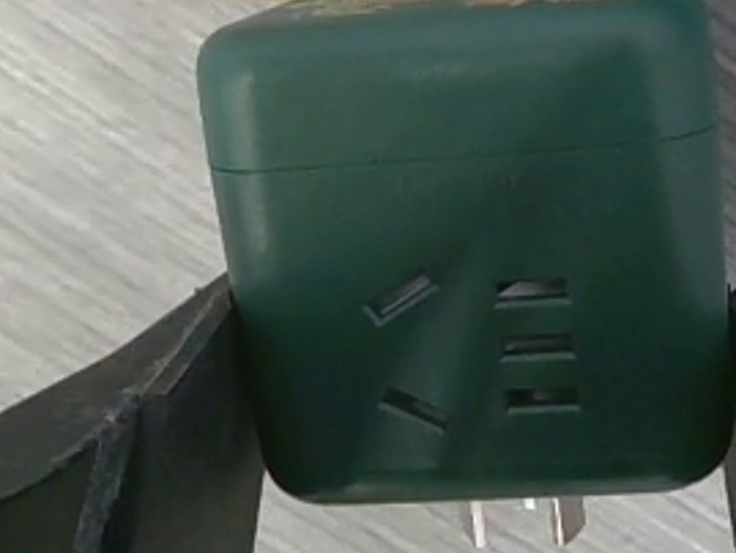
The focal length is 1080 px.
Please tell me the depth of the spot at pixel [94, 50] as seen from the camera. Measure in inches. 7.1 in
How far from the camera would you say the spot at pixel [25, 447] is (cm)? 9.2 cm
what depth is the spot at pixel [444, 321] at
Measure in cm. 11.8 cm
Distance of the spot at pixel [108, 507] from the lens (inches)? 3.6 in
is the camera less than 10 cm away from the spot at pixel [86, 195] No
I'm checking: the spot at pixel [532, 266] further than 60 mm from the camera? Yes
